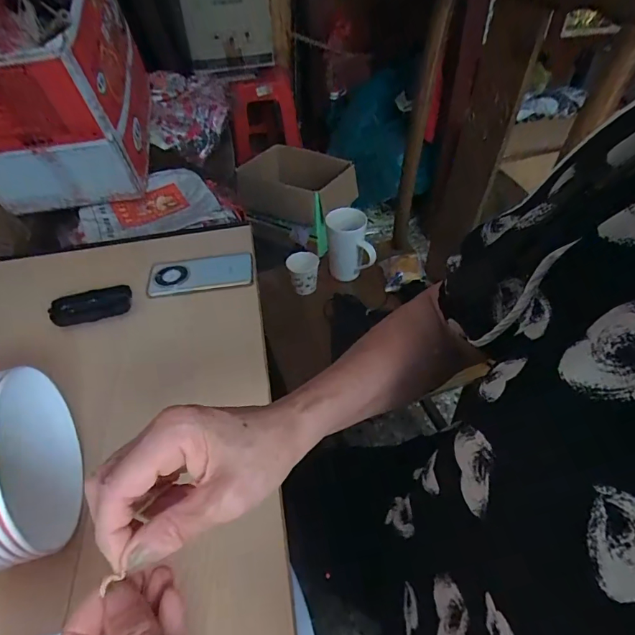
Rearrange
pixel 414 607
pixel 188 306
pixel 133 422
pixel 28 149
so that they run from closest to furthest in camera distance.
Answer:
pixel 414 607
pixel 133 422
pixel 188 306
pixel 28 149

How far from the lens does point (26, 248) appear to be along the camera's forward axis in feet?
3.748

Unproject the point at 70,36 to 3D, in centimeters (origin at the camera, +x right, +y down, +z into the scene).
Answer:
(-52.6, -59.9, 90.5)

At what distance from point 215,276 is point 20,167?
710 mm

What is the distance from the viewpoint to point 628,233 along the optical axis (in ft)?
0.716

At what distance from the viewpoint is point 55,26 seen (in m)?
0.860

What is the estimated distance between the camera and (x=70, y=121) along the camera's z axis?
3.000 feet

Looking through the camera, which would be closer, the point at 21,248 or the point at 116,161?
the point at 116,161

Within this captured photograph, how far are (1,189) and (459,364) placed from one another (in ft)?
3.862

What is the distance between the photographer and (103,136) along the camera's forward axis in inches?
37.64

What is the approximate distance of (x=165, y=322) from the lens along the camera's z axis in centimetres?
63.6

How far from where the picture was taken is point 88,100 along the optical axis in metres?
0.856

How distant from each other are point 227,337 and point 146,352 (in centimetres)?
11.5

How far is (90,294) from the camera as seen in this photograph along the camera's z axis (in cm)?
64.7

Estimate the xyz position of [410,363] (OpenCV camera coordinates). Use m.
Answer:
(0.082, 0.040, 0.373)

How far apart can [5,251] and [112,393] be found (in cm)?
80.4

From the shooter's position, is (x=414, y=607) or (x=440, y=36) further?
(x=440, y=36)

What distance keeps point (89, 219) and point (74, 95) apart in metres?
0.350

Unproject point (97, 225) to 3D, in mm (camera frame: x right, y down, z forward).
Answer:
(-572, -240, 1103)

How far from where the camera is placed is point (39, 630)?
41.3 centimetres

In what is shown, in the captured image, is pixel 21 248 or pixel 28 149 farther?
pixel 21 248

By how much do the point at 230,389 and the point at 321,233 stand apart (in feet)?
3.692

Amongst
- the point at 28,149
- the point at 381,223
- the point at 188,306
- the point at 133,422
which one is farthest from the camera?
the point at 381,223
